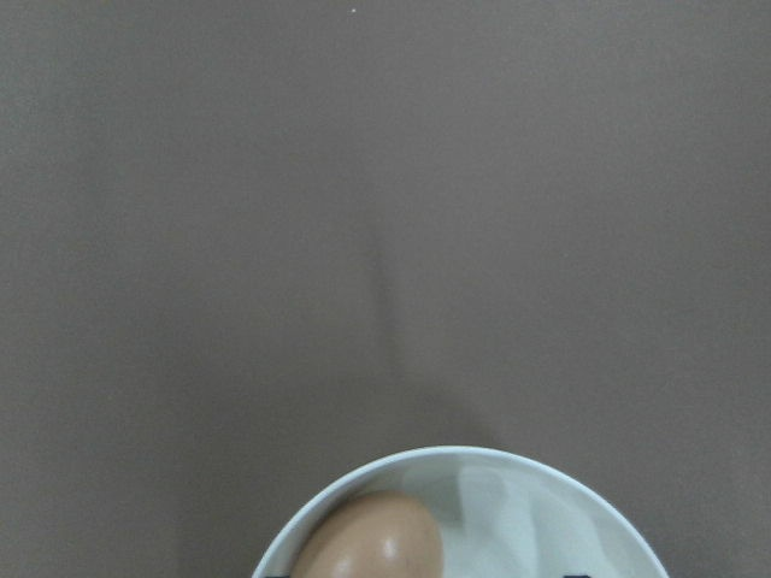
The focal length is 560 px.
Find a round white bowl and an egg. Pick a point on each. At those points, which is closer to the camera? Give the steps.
Round white bowl: at (512, 517), depth ≈ 18.8 cm
Egg: at (381, 535), depth ≈ 16.8 cm
Comparison: 16.8 < 18.8
Closer to the camera: egg
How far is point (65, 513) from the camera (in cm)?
19.9
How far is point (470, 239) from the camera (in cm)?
20.8
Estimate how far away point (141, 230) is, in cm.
21.0
